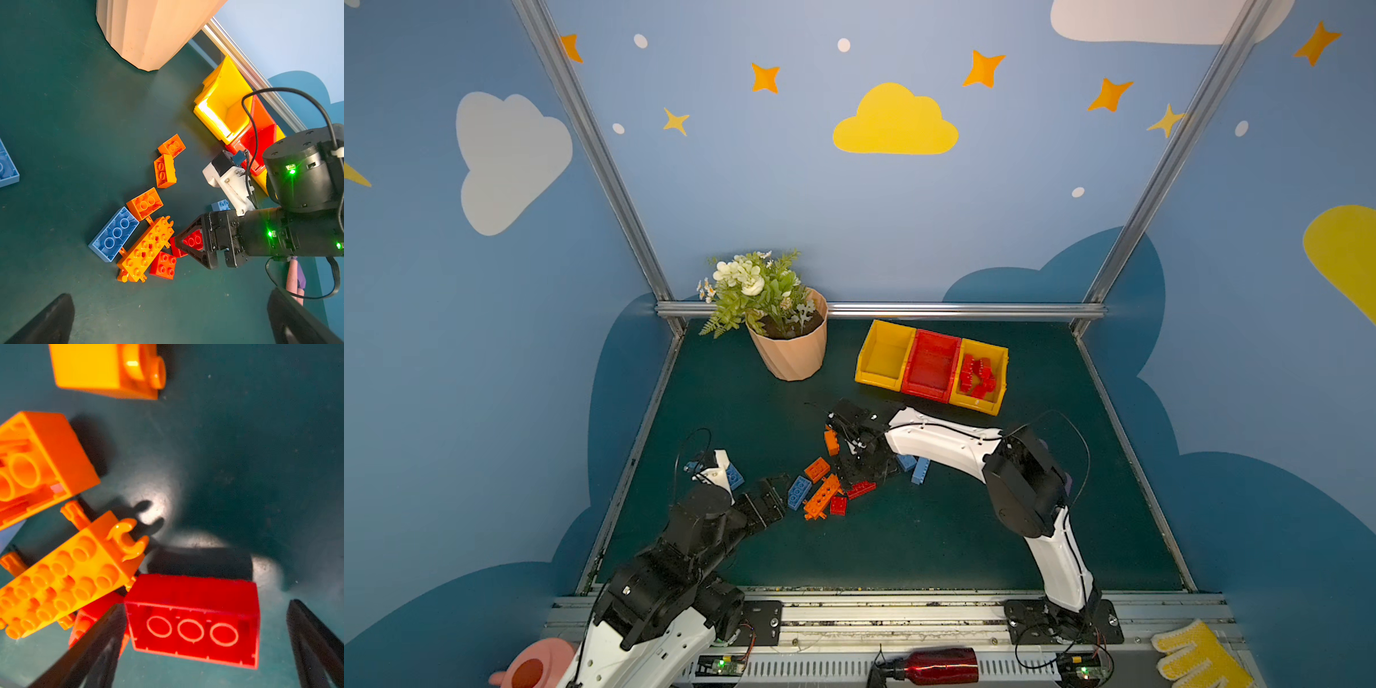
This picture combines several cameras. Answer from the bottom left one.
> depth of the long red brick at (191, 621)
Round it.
Its depth is about 0.09 m.
